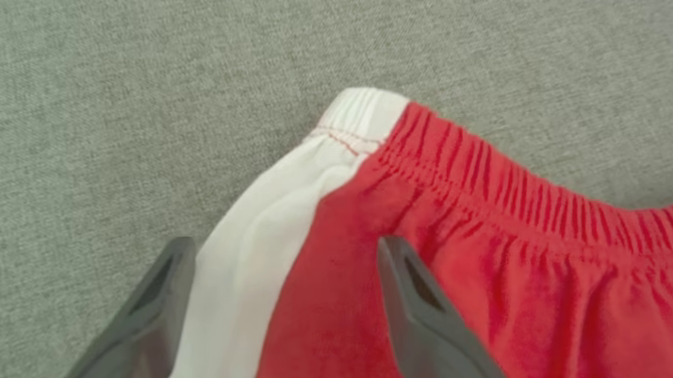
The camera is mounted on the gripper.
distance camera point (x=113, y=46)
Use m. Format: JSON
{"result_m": 0.14}

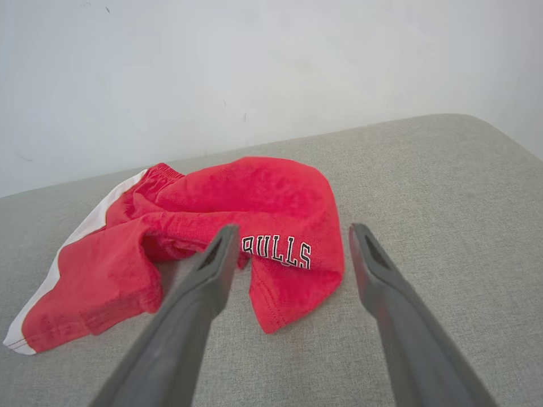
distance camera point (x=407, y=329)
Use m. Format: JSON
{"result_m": 0.07}

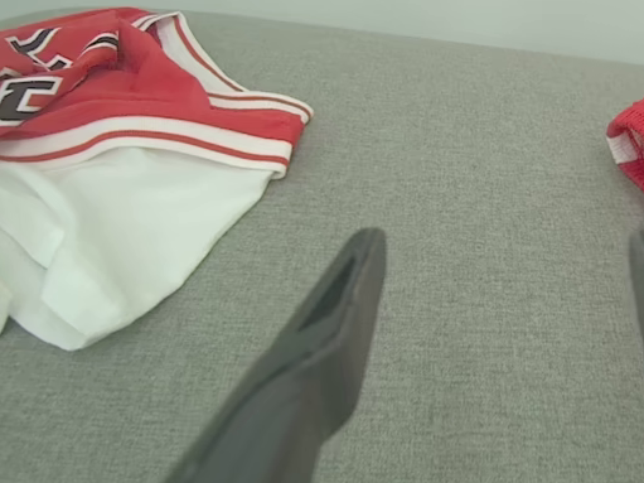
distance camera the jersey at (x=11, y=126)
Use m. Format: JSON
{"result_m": 0.29}

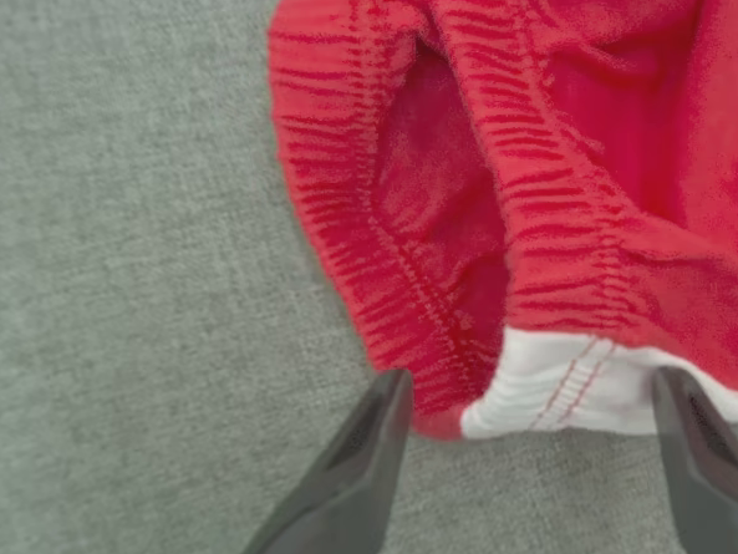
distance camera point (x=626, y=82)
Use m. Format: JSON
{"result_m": 0.11}

